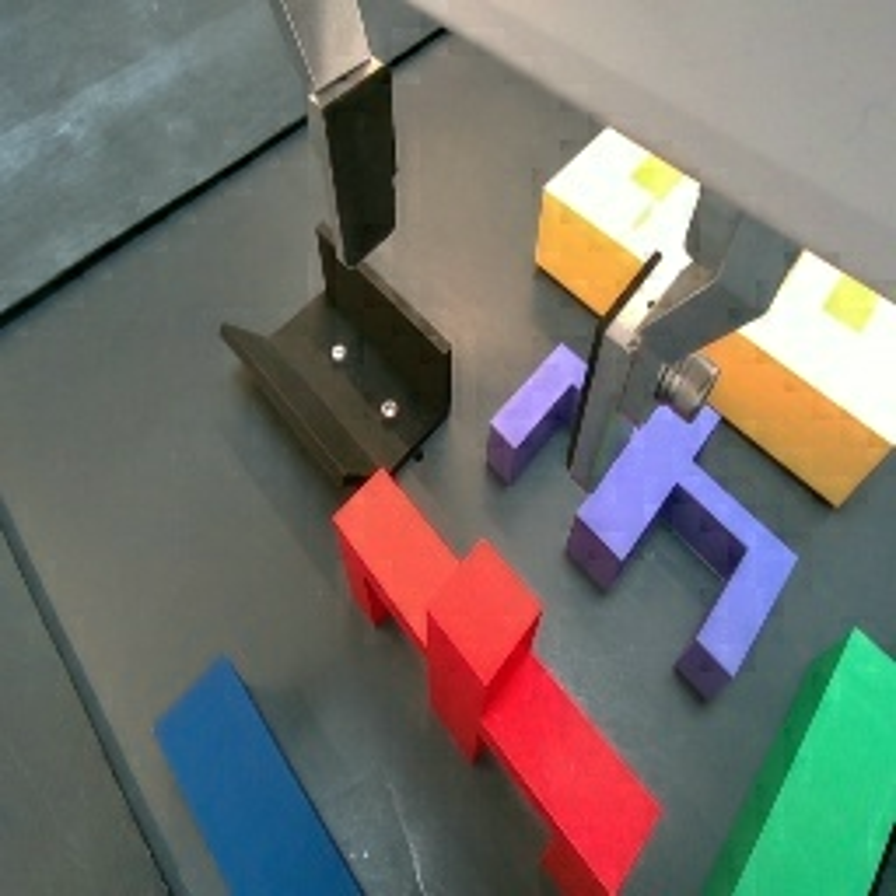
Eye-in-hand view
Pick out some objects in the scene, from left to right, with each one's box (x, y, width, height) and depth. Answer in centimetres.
1. blue block: [158, 658, 202, 238], 22.0 cm
2. black metal bracket: [220, 224, 232, 259], 36.0 cm
3. red block: [332, 472, 126, 179], 23.8 cm
4. red block: [427, 542, 115, 218], 19.2 cm
5. red block: [483, 654, 179, 242], 19.6 cm
6. purple block: [486, 343, 98, 140], 32.2 cm
7. purple block: [567, 410, 227, 290], 30.0 cm
8. green block: [704, 630, 192, 266], 22.3 cm
9. yellow block: [704, 332, 185, 176], 30.9 cm

